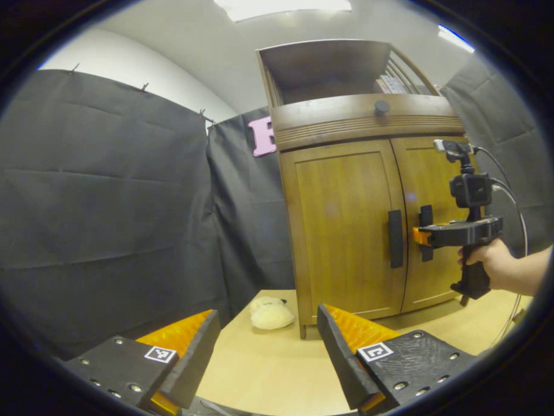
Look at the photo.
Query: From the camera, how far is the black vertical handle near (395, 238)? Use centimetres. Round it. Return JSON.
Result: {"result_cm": 29}
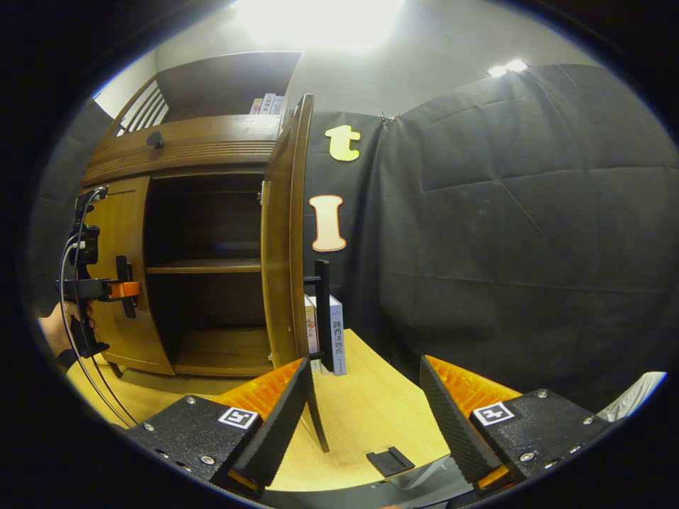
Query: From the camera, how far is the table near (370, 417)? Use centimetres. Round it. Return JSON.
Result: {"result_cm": 38}
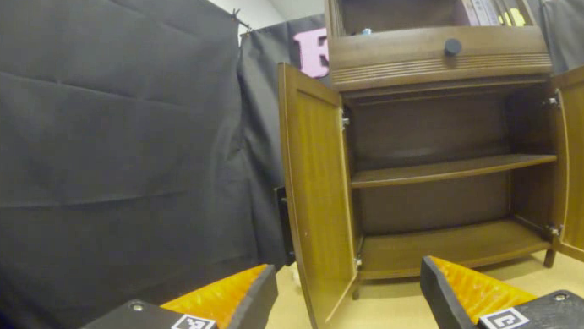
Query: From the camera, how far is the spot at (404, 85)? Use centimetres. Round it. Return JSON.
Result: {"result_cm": 22}
